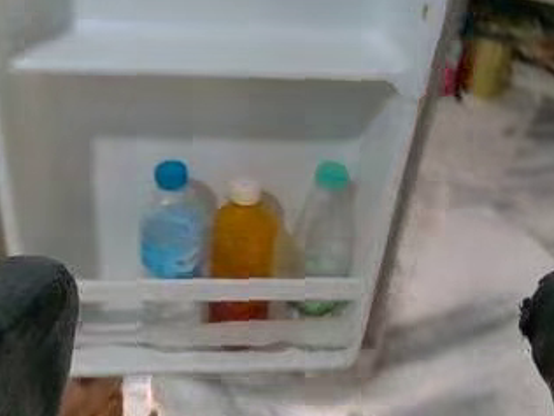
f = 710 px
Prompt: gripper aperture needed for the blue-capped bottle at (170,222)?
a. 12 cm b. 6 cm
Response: b

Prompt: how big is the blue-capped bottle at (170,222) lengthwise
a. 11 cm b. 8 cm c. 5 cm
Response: a

